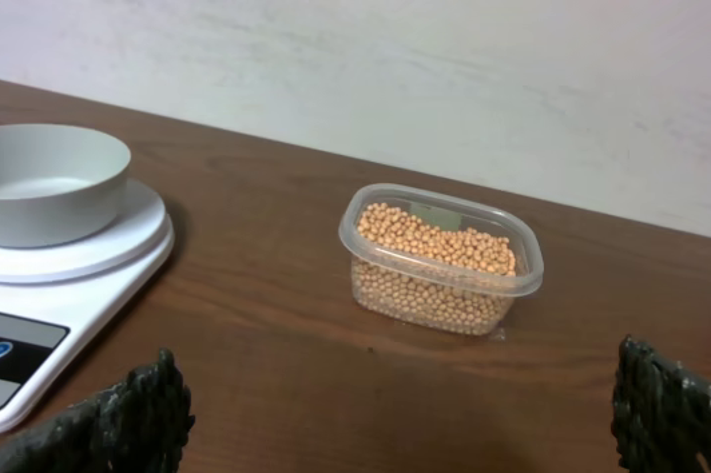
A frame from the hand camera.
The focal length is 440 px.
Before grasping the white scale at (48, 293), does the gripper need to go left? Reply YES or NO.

YES.

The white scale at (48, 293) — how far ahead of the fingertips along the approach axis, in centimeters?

About 17.2 cm.

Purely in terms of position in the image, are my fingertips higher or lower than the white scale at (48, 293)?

Lower.

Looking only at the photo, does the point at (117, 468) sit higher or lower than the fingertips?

Lower.

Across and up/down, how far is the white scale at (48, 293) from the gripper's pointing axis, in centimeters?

Left: 22.9 cm / down: 8.1 cm.

